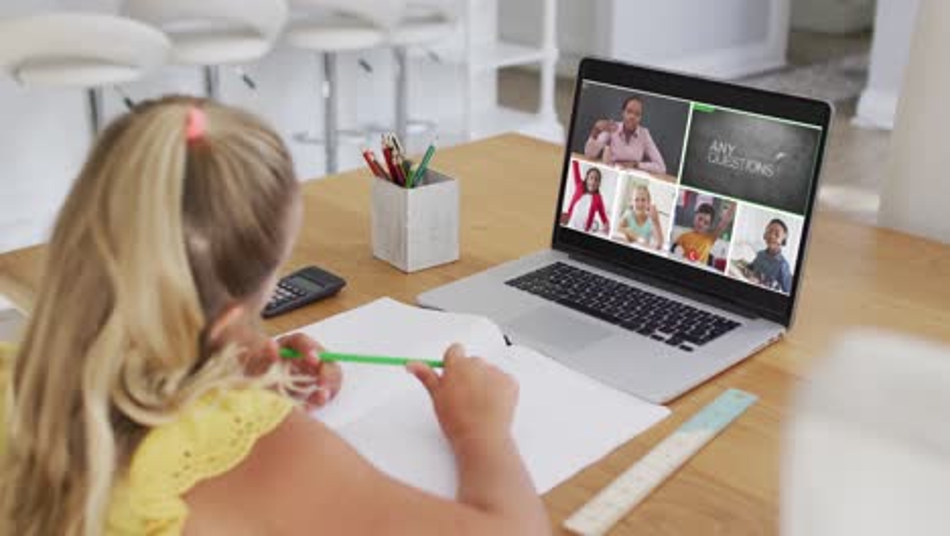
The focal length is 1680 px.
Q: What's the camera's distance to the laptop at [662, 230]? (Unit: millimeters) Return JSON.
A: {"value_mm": 1910}
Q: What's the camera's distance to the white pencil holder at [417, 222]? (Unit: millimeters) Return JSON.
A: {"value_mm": 1993}
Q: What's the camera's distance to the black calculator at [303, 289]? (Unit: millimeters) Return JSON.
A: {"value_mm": 1928}
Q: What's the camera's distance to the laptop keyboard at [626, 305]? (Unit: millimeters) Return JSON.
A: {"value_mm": 1876}
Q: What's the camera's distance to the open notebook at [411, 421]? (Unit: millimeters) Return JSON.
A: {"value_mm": 1635}
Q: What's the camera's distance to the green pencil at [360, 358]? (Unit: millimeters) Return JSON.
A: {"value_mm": 1658}
